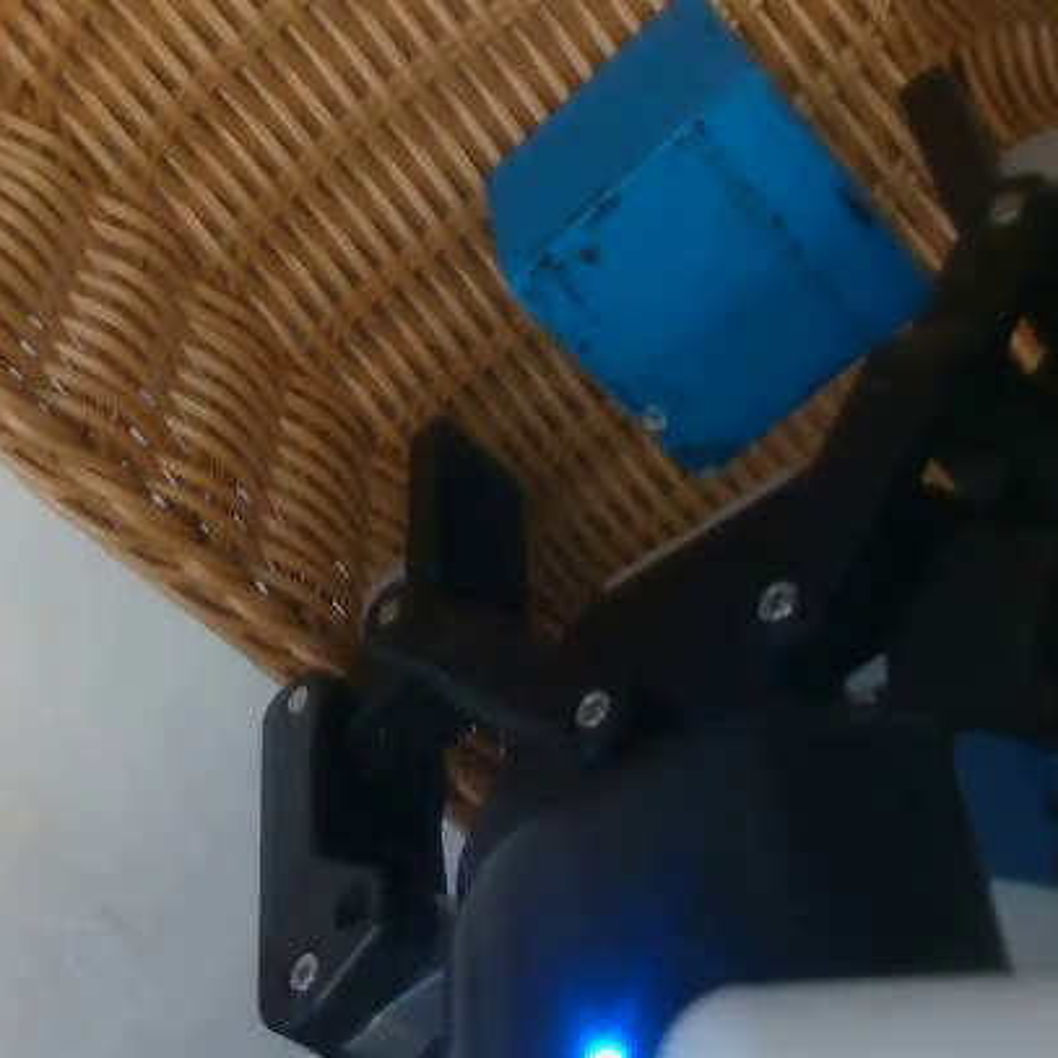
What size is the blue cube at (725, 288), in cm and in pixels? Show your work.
Actual size ≈ 6.4 cm
Endpoints: (572, 99), (809, 392)
Size in pixels = √((809 − 572)² + (392 − 99)²) = 377 px
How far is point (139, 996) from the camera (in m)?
0.42
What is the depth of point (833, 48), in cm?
28.4
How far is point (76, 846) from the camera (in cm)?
39.3
